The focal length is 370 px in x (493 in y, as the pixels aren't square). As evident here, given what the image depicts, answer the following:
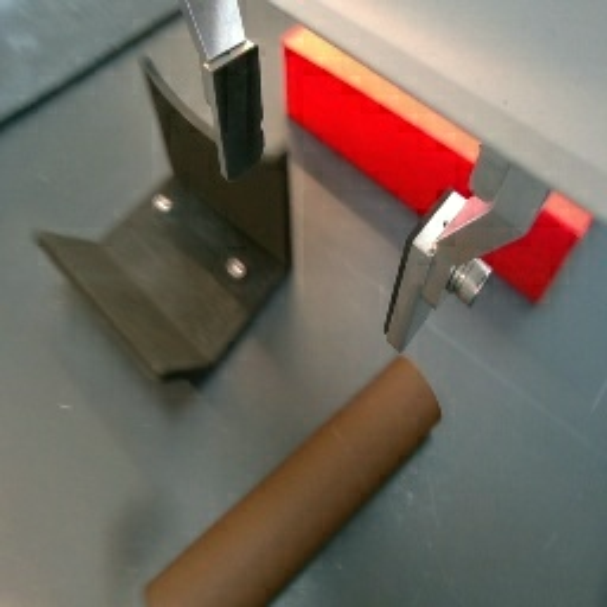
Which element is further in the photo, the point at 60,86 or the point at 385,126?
the point at 60,86

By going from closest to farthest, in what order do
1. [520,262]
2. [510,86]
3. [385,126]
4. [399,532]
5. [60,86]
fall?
[510,86] < [399,532] < [520,262] < [385,126] < [60,86]

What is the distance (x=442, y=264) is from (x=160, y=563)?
16.5 centimetres

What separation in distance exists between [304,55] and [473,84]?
245 millimetres

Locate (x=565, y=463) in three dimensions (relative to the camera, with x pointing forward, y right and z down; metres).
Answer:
(0.191, 0.140, 0.063)

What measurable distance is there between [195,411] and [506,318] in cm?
19.4

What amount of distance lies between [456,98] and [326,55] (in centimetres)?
24.0

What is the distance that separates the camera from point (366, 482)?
173 mm

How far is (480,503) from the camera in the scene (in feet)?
0.60

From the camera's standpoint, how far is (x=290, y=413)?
0.683ft

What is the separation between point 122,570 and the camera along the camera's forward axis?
0.579ft

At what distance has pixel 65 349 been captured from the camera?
0.758ft

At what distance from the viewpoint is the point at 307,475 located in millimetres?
171

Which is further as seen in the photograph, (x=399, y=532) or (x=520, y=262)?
(x=520, y=262)

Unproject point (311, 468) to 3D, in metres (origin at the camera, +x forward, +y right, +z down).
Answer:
(0.172, 0.007, 0.058)

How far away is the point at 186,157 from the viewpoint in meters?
0.26

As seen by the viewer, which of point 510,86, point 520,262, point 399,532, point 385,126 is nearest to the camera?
point 510,86

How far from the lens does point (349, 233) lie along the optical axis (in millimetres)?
266

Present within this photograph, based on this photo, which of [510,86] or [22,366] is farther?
[22,366]

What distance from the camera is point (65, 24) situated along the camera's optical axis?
1.181 feet

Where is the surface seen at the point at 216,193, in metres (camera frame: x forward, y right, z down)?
(0.256, -0.055, -0.057)

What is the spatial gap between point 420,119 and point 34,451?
275 millimetres

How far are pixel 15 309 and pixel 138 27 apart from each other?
0.27 m
